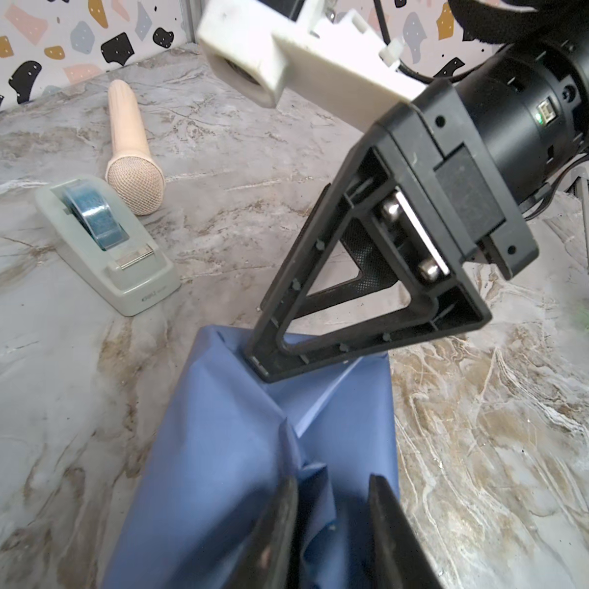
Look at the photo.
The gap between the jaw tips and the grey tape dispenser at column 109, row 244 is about 10.2 in.
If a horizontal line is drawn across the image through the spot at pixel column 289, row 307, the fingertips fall below it.
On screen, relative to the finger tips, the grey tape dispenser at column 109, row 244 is higher.
